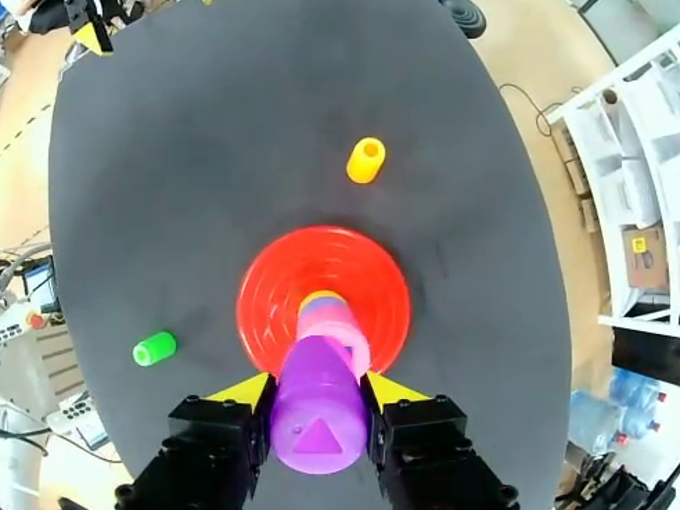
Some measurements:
(1) Is the camera closer to the surface at (471, 216) than to the green cylinder at (154, 349)? Write 1 for yes and 0 for no.
Solution: 0
(2) Tell me the distance between the camera and the orange cylinder at (366, 158).
Solution: It's about 249 millimetres away.
(3) Compute the depth of the surface at (504, 438) in camera coordinates.
Solution: Depth: 287 millimetres.
(4) distance camera the surface at (198, 104)
Solution: I'd say 297 millimetres.
(5) How far from the camera would you say the surface at (525, 215) is?
Solution: It's about 307 millimetres away.
(6) Guess how far the surface at (425, 186) is from the lens.
Solution: About 303 millimetres from the camera.
